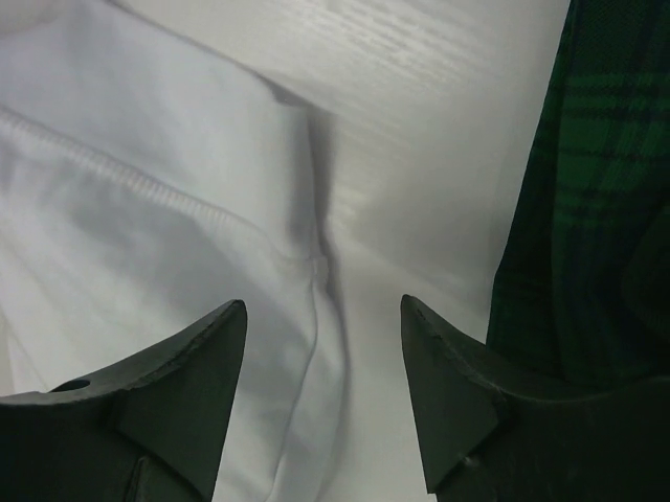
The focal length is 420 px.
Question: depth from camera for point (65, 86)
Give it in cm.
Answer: Depth: 18.7 centimeters.

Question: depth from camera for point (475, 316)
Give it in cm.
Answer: Depth: 17.3 centimeters.

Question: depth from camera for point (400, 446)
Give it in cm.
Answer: Depth: 21.5 centimeters.

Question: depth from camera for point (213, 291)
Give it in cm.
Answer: Depth: 19.6 centimeters.

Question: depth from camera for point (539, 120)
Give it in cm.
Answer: Depth: 13.6 centimeters.

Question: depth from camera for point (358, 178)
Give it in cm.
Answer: Depth: 17.4 centimeters.

